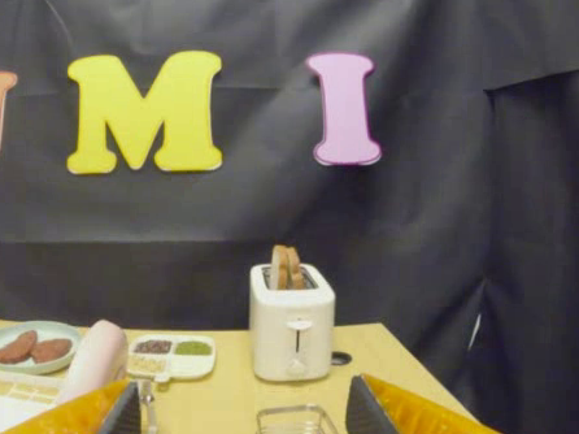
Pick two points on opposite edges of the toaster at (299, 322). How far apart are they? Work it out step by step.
Real size ≈ 12.5 cm
Edges: (249, 322), (332, 322)
Size in the image = 332 - 249 = 83 px
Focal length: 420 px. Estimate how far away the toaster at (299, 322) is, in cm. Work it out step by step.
Distance from the camera = focal length * real size / size in the image = 420 * 12.5 / 83 = 63.3 cm
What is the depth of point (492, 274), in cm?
93.7
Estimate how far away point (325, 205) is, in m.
0.952
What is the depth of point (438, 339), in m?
1.025
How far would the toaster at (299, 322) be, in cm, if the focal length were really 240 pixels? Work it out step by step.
Distance from the camera = focal length * real size / size in the image = 240 * 12.5 / 83 = 36.1 cm
